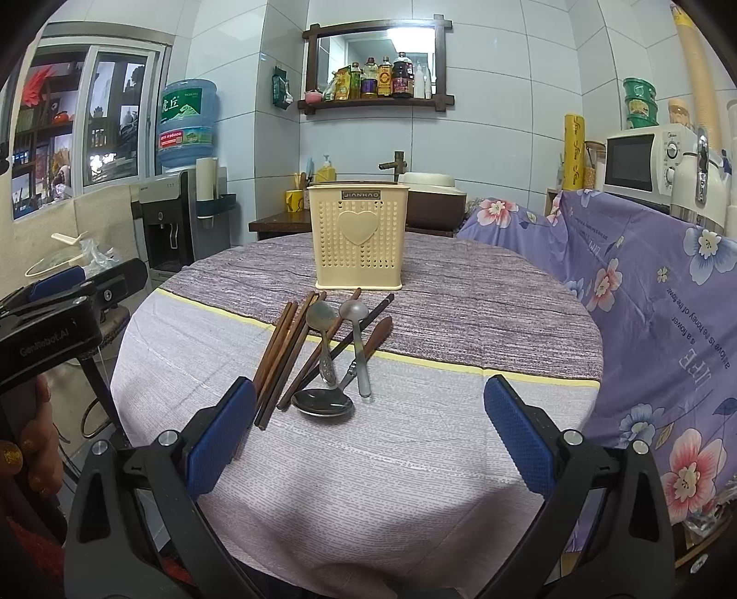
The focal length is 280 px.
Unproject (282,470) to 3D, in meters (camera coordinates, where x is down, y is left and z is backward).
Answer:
(0.114, 0.057, -0.155)

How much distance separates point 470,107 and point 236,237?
1258mm

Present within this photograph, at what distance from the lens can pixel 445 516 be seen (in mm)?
127

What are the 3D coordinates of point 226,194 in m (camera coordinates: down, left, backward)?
(-0.434, 0.604, -1.034)

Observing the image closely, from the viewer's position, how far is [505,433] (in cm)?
8.5

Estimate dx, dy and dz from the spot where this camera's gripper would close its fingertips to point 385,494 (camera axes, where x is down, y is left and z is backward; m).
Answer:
(0.084, -0.009, -0.013)

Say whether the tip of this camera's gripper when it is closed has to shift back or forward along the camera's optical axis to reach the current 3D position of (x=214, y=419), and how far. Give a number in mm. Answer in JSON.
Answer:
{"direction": "back", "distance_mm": 55}

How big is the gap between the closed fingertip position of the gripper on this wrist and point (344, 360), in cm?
14.6

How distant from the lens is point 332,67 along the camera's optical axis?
1121 mm

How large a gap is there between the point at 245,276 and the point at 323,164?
1.08 meters

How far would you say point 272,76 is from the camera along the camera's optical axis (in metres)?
0.93

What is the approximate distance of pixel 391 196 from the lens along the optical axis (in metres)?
0.37

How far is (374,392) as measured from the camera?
23.1 cm

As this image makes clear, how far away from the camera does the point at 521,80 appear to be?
924mm

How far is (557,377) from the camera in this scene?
0.763ft

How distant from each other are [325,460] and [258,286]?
33.7 cm

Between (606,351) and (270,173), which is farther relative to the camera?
(270,173)

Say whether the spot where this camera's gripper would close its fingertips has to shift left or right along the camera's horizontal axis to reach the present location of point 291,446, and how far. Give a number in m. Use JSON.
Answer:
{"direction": "left", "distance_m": 0.056}

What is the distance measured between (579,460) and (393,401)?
0.18 meters

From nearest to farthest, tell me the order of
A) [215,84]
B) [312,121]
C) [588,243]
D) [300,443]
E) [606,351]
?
[300,443] → [606,351] → [588,243] → [215,84] → [312,121]

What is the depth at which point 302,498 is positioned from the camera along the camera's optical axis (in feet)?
0.45

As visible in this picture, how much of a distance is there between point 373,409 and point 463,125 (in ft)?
4.42

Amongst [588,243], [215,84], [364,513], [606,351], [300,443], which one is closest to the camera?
[364,513]

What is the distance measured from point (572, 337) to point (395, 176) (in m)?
1.12

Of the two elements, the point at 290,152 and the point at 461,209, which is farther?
the point at 290,152

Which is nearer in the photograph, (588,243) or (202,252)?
(588,243)

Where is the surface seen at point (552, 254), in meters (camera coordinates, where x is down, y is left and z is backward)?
(-0.145, -0.621, -0.813)
